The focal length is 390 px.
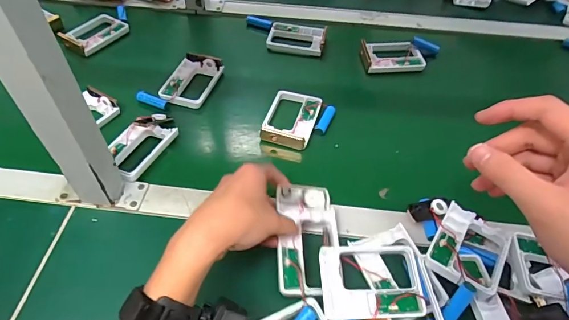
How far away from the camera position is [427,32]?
0.71 metres

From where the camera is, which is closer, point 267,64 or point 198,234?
point 198,234

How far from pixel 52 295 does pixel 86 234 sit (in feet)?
0.22

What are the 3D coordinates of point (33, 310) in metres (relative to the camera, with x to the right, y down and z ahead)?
(-0.245, 0.147, 0.383)

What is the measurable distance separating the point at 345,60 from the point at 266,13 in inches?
7.55

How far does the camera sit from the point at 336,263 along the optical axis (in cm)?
38.3

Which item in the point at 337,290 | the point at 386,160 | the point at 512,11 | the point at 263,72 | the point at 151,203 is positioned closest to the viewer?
the point at 337,290

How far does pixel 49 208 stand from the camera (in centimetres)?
45.4

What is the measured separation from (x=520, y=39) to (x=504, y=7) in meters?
0.10

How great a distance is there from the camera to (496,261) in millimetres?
404

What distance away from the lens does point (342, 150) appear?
0.53 m

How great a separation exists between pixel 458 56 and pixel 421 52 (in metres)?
0.07

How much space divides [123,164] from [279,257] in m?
0.24

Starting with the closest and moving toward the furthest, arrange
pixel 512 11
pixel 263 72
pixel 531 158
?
pixel 531 158 → pixel 263 72 → pixel 512 11

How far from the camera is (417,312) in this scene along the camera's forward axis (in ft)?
1.19

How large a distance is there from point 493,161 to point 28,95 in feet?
1.17

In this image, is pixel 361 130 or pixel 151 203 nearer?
pixel 151 203

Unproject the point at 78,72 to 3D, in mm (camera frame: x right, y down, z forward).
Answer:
(-319, -137, 609)

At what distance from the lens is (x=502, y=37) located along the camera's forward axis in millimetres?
719

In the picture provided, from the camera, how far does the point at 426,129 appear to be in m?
0.54

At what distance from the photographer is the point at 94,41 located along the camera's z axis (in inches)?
26.15

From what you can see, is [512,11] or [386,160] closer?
[386,160]

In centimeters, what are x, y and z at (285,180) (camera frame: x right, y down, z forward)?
(0.1, 2.3, 43.0)
